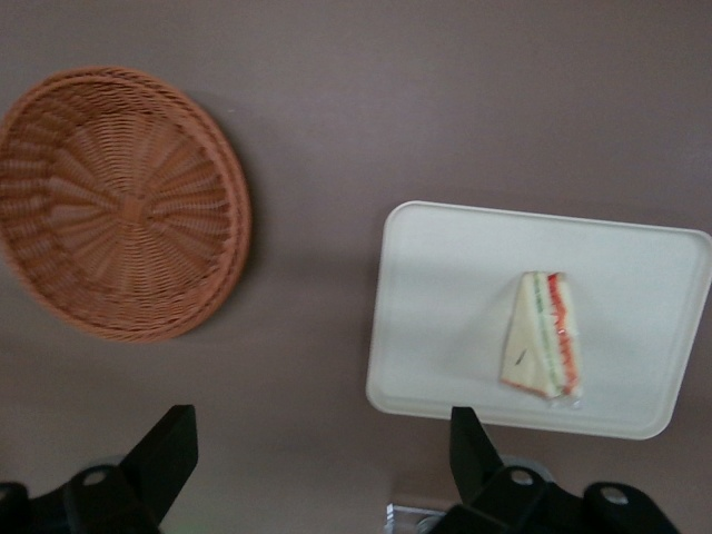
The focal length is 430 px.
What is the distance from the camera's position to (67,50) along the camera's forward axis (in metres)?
0.477

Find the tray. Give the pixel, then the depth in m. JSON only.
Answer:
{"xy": [445, 289], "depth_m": 0.513}

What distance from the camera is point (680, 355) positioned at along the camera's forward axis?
517 mm

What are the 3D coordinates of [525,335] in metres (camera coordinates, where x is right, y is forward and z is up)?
(0.185, 0.478, -0.069)

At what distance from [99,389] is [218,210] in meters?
0.302

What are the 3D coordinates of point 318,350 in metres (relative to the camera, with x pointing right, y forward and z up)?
(-0.050, 0.540, -0.098)

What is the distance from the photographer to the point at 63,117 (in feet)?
1.522

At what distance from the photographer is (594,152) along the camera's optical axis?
47.2cm

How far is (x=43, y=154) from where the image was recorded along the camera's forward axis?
0.480 meters

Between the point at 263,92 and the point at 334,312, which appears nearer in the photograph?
the point at 263,92

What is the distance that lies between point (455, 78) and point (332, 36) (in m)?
0.140

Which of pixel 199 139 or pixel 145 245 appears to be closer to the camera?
pixel 199 139

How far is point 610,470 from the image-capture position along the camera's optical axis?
0.557 meters

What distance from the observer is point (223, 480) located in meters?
0.590

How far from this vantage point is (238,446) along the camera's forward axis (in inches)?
22.71

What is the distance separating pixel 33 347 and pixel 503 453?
0.627 metres

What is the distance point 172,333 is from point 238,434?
17.9 centimetres
